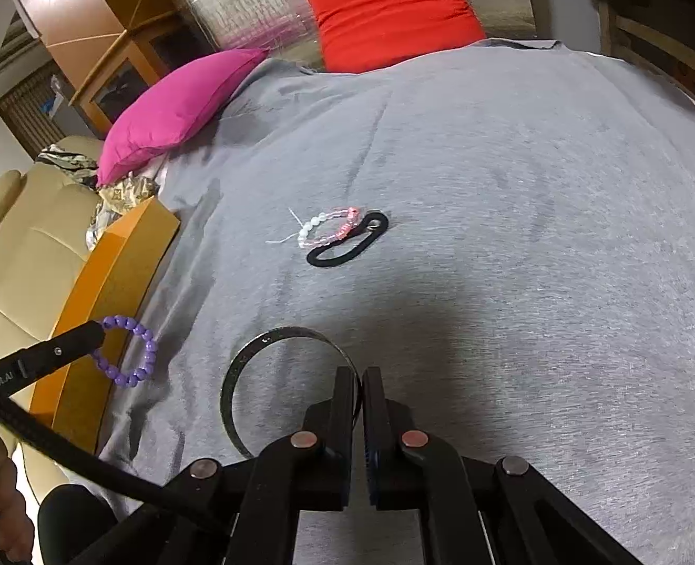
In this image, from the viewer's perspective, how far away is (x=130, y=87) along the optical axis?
0.867m

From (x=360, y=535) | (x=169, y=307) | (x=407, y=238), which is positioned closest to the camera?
(x=360, y=535)

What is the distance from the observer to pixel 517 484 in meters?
0.058

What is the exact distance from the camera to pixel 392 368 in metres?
0.175

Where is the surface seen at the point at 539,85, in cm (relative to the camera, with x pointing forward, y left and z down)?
(29.3, -23.7, -24.8)

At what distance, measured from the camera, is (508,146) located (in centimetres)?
24.4

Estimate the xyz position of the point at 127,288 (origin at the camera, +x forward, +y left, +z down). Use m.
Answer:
(0.336, 0.276, 0.006)

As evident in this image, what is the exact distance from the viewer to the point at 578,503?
9.3cm

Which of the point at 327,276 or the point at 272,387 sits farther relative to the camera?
the point at 327,276

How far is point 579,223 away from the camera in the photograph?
6.93 inches

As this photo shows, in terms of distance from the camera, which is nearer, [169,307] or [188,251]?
[169,307]

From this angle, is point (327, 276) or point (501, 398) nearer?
point (501, 398)

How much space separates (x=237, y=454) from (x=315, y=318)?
0.108 metres

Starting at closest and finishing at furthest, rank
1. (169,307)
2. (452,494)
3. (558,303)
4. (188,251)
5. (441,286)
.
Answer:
(452,494)
(558,303)
(441,286)
(169,307)
(188,251)

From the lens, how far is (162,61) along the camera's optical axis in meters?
0.700

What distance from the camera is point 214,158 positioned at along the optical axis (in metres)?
0.553

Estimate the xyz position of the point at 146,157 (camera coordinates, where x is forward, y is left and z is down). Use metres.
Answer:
(0.555, 0.430, -0.269)

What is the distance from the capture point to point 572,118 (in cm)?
23.7

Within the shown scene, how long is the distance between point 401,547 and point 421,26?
2.735ft

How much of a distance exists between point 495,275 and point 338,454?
0.149 m

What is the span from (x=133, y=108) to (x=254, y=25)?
496 millimetres

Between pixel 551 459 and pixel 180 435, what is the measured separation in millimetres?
253

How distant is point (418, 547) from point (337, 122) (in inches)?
18.14
